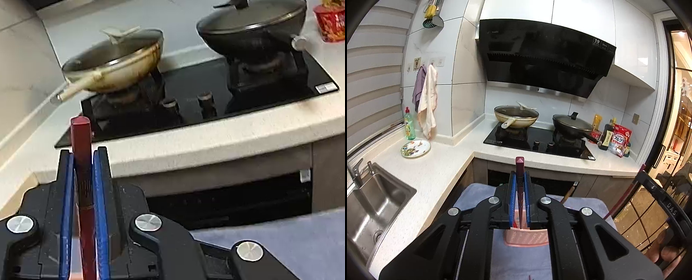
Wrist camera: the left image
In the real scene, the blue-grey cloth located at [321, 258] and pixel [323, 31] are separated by 77.6 cm, point to point.
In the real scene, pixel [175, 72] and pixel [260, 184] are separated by 56.7 cm, point to point.
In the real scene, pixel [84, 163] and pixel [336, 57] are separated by 92.9 cm, point to point.
